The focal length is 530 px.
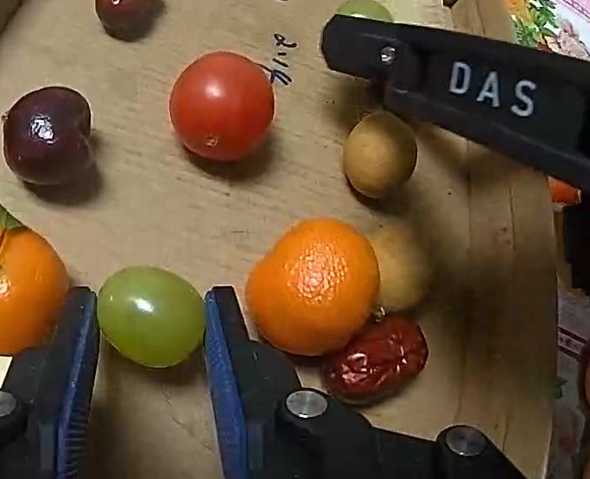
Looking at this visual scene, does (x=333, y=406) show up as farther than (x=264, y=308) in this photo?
No

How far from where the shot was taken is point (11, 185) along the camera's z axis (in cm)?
14.2

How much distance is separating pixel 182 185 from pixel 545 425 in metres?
0.132

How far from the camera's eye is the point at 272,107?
0.159 metres

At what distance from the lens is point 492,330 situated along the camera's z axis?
6.69 inches

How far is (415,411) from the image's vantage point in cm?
15.9

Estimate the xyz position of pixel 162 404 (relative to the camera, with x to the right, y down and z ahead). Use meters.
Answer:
(-0.033, 0.045, 0.135)

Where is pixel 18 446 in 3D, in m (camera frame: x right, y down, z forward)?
(-0.038, 0.032, 0.067)

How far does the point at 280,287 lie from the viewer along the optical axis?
0.129 meters

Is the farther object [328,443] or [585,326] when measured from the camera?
[585,326]

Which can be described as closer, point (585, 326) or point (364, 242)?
point (364, 242)

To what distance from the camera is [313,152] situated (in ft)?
0.601

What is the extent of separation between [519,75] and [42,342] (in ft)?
0.366

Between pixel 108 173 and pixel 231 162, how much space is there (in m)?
0.040

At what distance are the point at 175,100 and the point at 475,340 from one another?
126mm

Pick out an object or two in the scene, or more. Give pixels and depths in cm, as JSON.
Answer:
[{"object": "green grape", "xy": [152, 314], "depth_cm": 11.5}, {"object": "tomato", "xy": [221, 107], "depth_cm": 14.7}, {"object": "dark plum", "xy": [47, 135], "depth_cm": 12.9}]

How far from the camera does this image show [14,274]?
0.350ft

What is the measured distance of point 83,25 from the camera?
174 mm
